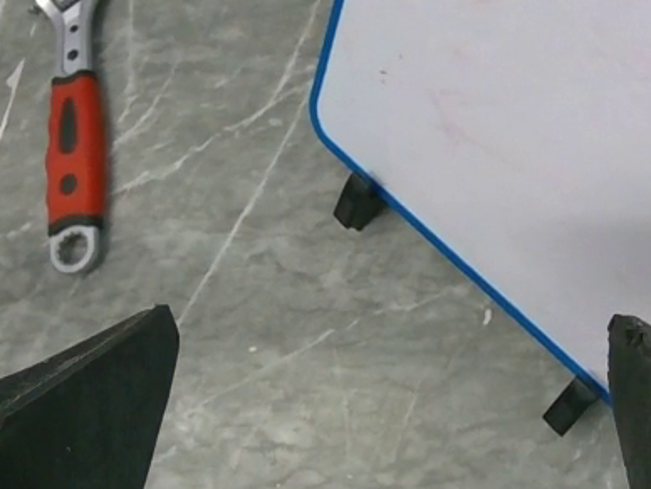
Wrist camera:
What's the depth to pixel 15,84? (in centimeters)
52.6 cm

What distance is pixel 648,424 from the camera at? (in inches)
4.6 in

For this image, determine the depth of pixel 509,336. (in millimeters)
364 mm

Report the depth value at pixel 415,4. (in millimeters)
324 mm

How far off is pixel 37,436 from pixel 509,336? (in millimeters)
294 mm

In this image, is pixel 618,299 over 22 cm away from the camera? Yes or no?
yes

